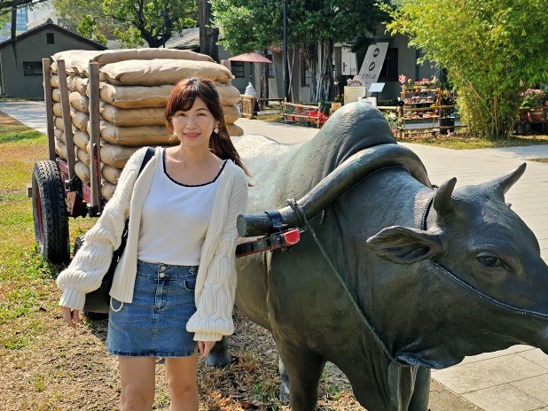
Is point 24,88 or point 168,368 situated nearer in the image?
point 168,368

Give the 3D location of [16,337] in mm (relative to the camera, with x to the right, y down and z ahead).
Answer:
(-1803, 923, 5262)

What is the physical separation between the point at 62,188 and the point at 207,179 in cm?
353

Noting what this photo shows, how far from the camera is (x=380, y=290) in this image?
2.54 metres

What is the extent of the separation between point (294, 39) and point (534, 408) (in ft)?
74.4

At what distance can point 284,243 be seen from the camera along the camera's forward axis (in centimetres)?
273

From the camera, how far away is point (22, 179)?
1226 centimetres

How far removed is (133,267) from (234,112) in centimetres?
277

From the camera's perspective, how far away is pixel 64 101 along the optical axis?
596 cm

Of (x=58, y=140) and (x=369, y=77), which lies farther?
(x=369, y=77)

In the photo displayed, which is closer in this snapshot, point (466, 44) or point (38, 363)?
point (38, 363)

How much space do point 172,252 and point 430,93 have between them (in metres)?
19.3

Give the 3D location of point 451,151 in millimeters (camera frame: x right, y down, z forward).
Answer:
(3760, -1156, 14902)

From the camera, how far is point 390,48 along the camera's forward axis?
27.2m

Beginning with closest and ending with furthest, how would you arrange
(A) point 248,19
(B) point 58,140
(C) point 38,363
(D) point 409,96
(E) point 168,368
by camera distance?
(E) point 168,368
(C) point 38,363
(B) point 58,140
(D) point 409,96
(A) point 248,19

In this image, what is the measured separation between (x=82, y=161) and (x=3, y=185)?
652 cm

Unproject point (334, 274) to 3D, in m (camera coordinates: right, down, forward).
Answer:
(0.23, 0.26, 2.72)

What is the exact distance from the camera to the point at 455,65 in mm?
16241

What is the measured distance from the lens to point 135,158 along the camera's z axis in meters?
2.91

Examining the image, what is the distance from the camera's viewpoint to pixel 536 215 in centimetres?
873

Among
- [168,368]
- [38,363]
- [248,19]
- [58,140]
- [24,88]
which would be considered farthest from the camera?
[24,88]

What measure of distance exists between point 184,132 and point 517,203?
762 cm

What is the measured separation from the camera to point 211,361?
4.74m
